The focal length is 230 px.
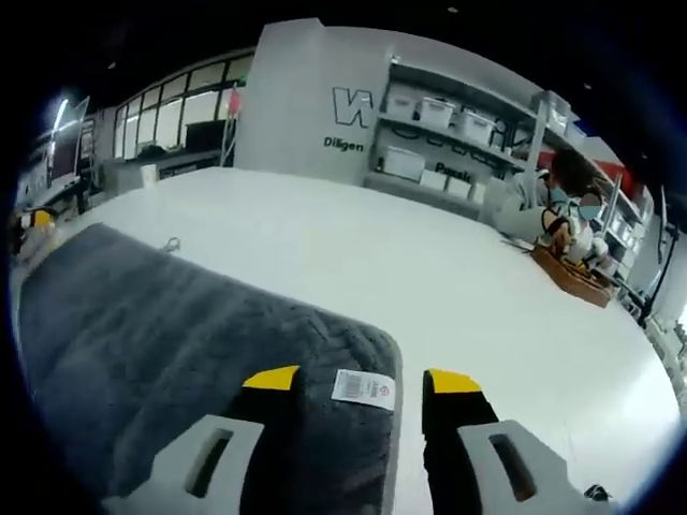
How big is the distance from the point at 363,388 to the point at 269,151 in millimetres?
2846

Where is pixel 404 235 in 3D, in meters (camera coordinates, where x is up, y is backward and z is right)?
(0.072, -0.508, 0.115)

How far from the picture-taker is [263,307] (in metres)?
0.214

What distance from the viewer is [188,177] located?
27.97 inches

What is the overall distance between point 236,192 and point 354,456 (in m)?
0.674

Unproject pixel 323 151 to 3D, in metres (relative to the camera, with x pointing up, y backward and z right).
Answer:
(1.324, -2.357, -0.345)

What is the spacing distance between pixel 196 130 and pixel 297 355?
4.093 meters

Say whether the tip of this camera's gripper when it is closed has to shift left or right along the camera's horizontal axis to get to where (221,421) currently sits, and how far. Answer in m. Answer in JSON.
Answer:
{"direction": "left", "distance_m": 0.058}

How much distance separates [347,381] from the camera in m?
0.165

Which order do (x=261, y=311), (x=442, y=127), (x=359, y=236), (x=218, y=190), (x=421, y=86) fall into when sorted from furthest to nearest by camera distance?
(x=421, y=86) > (x=442, y=127) > (x=218, y=190) > (x=359, y=236) > (x=261, y=311)

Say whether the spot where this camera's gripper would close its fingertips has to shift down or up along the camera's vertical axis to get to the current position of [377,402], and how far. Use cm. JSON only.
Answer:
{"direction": "down", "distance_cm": 4.9}

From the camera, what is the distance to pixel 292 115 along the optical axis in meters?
2.147

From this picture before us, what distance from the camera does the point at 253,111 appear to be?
206.6 cm

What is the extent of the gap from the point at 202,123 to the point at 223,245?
3.791 metres

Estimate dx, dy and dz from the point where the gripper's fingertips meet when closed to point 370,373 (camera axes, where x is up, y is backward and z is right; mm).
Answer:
(-34, -48, 3)

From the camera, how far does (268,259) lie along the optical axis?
1.026 ft

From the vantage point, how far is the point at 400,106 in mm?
1655

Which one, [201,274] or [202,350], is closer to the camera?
[202,350]

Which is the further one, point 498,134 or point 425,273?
point 498,134

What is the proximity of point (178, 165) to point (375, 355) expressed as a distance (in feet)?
8.695

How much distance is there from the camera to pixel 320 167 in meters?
2.454

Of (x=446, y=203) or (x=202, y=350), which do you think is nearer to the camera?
(x=202, y=350)

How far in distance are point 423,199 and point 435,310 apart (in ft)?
7.581

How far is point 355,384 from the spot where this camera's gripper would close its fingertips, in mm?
54

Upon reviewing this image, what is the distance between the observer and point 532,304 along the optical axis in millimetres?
352

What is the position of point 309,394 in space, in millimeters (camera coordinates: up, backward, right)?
(-94, -147, -33)

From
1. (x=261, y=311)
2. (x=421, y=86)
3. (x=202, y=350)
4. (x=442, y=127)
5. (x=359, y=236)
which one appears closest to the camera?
(x=202, y=350)
